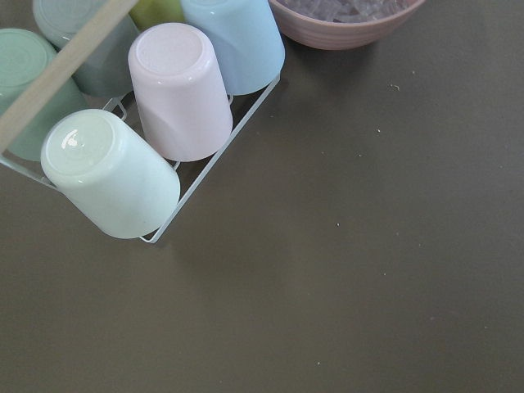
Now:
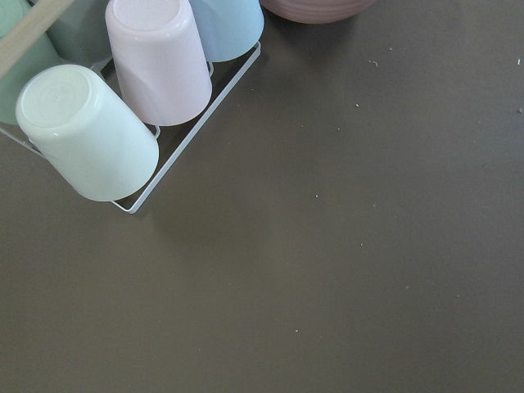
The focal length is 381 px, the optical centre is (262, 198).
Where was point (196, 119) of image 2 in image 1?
[216, 151]
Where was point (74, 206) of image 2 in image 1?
[96, 236]
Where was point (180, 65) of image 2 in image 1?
[202, 105]
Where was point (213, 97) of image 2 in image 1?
[233, 128]
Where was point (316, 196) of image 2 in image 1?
[337, 224]
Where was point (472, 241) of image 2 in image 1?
[500, 271]
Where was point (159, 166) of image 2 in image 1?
[179, 199]
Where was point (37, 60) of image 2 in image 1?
[60, 100]
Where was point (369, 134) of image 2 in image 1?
[391, 160]
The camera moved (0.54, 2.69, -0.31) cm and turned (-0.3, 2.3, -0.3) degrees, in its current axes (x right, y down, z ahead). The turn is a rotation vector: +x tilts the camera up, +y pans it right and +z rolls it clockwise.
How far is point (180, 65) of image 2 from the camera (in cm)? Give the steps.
In image 1: (202, 105)
Lens distortion: small
With the camera's turn undone = (202, 105) rotated by (0.3, -2.3, 0.3) degrees = (187, 102)
Disparity in y = 102 - 65 = 37 px
Pixels from centre = 102 - 198 = -96 px
Depth = (focal length * move down - pixels from centre * move ahead) / disparity = (381 * 2.69 - (-96) * (-0.31)) / 37 = (1024.89 - 29.76) / 37 = 995.13 / 37 = 26.9 cm
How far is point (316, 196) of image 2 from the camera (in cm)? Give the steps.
In image 1: (337, 224)
Lens distortion: small
With the camera's turn undone = (337, 224) rotated by (0.3, -2.3, 0.3) degrees = (321, 222)
Disparity in y = 222 - 196 = 26 px
Pixels from centre = 222 - 198 = 24 px
Depth = (focal length * move down - pixels from centre * move ahead) / disparity = (381 * 2.69 - 24 * (-0.31)) / 26 = (1024.89 - (-7.44)) / 26 = 1032.33 / 26 = 39.7 cm
